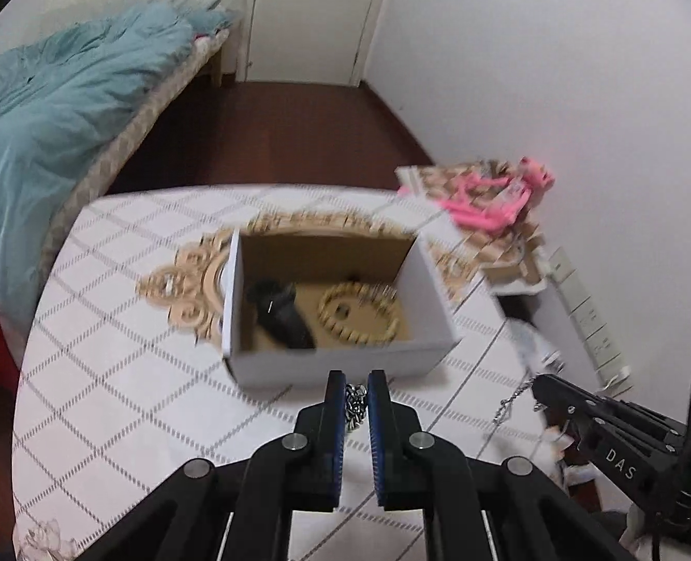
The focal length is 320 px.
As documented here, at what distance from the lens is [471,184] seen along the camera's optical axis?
0.937 m

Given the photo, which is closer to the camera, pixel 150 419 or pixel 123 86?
pixel 150 419

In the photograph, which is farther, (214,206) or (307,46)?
(307,46)

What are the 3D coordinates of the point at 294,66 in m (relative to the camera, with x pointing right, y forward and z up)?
(-0.383, 1.947, 1.586)

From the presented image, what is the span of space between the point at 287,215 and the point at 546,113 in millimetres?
860

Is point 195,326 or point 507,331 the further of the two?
point 507,331

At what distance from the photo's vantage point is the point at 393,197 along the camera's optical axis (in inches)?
18.59

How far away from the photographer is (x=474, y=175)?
95.6cm

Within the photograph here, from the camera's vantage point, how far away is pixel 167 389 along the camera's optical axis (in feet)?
0.776

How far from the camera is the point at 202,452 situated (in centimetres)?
21.1

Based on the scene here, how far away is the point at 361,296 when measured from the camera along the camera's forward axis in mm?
339

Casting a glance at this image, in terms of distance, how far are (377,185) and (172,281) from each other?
3.691 feet

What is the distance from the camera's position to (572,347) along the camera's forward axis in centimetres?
71.8

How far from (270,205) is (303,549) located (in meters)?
0.390

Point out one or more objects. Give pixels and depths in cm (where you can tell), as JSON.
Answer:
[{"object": "patterned white table", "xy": [144, 410], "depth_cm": 21.8}, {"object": "black watch", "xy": [282, 315], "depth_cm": 25.6}, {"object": "teal duvet", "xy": [41, 141]}, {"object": "open white box", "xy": [331, 364]}, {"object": "wooden bead bracelet", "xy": [359, 312]}, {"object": "thick silver curb chain", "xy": [355, 406]}]

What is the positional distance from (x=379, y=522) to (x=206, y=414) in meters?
0.169

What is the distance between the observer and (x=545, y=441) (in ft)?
0.872

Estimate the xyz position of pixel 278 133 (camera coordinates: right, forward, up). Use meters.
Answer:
(-0.338, 1.445, 0.736)
